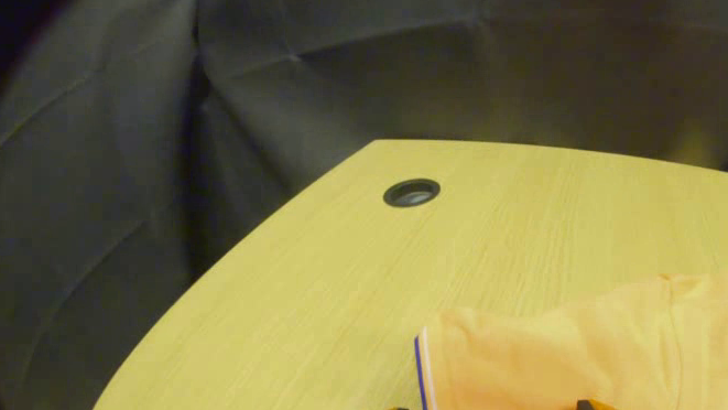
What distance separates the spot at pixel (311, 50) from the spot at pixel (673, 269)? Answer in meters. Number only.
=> 0.584
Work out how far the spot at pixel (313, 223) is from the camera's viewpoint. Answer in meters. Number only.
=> 0.341
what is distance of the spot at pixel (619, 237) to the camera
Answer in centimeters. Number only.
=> 20.3
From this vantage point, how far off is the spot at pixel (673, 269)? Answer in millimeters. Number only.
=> 157
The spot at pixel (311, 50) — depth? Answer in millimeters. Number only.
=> 534
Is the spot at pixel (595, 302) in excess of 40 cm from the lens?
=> No
